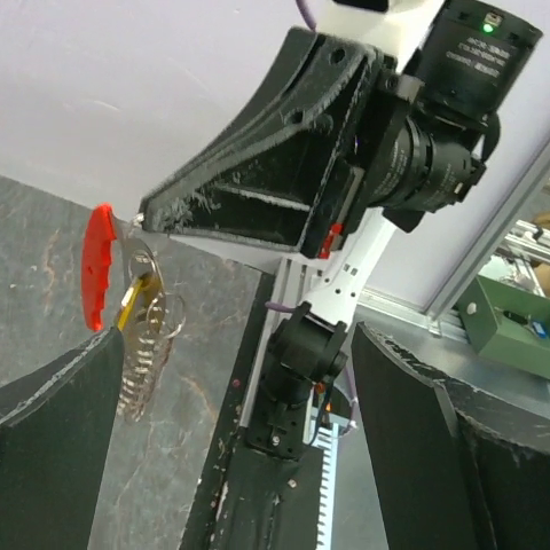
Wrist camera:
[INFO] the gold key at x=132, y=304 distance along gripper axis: 5.3 centimeters
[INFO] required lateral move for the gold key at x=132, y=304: Left
